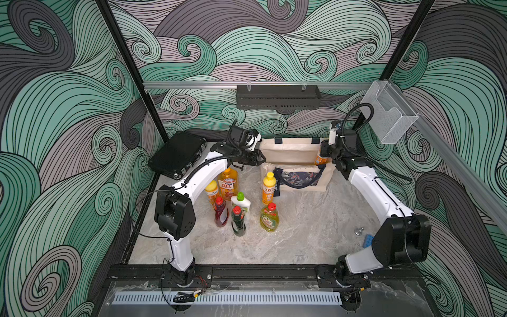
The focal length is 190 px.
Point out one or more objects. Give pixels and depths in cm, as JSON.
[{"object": "white slotted cable duct", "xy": [170, 298], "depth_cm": 70.8}, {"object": "dark green bottle red cap", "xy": [239, 227], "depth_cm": 77.5}, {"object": "black base rail", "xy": [206, 277], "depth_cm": 74.6}, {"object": "small metal bolt", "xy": [358, 231], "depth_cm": 84.8}, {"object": "red liquid bottle red cap", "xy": [221, 213], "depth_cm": 79.3}, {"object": "yellow-green bottle red cap", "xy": [270, 219], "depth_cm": 78.9}]
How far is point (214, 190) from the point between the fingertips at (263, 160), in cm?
24.8
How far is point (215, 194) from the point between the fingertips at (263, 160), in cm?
25.5
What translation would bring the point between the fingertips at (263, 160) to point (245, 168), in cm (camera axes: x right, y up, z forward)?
-8.3, -5.2, 25.6
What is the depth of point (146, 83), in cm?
96.4
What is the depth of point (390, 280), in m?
0.746
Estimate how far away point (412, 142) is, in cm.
80.0
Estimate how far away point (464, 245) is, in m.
0.609
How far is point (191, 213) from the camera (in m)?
0.495
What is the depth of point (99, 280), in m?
0.718
